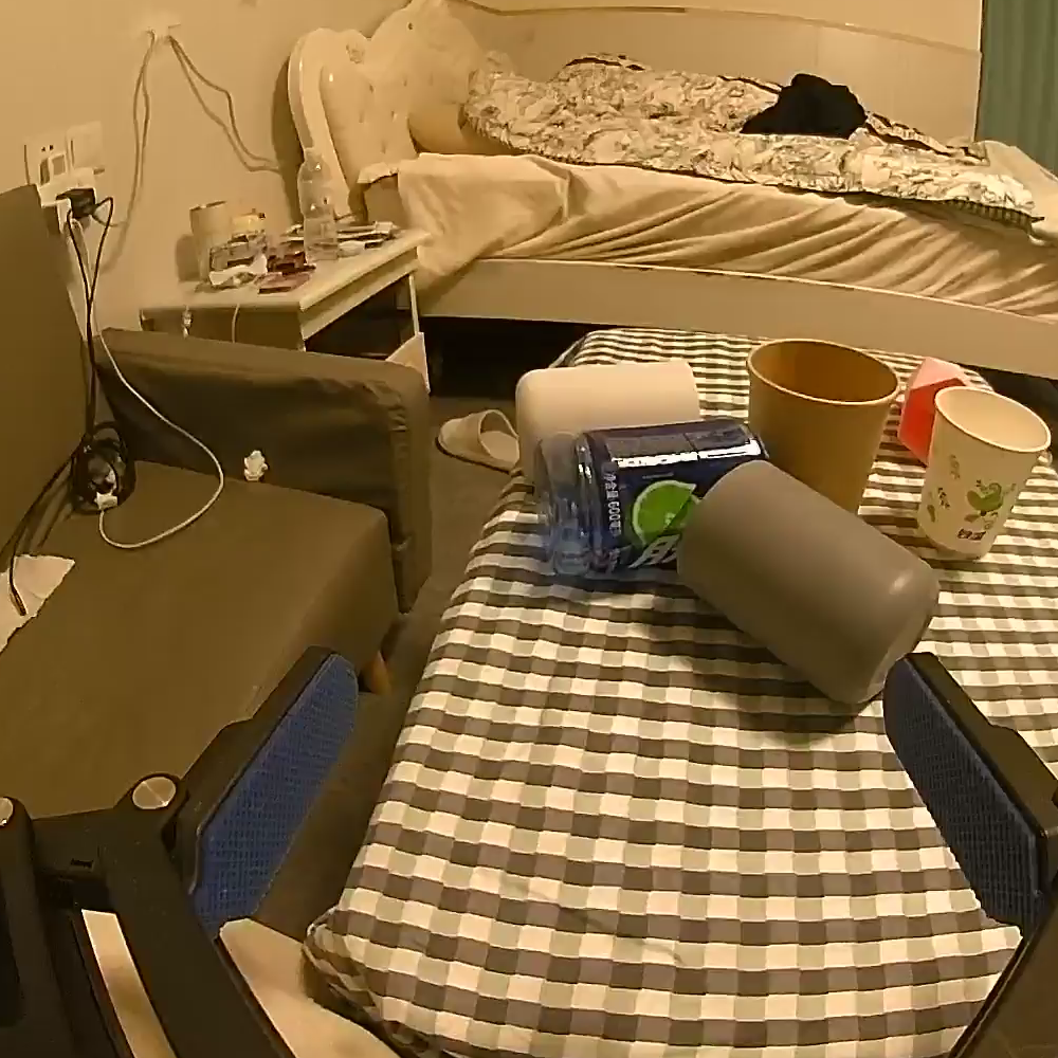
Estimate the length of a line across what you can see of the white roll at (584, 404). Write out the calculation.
Actual size ≈ 10.5 cm
Opposite edges: (517, 429), (689, 368)
Size in the image = √((689 - 517)² + (429 - 368)²) = 182 px
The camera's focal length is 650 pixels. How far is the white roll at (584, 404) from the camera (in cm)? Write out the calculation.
Depth = focal length · actual size / size in the image = 650 · 10.5 / 182 = 37.5 cm
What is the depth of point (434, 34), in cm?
165.2
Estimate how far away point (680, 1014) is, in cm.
14.8
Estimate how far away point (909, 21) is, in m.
2.05
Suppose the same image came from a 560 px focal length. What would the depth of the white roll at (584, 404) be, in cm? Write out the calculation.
Depth = focal length · actual size / size in the image = 560 · 10.5 / 182 = 32.3 cm
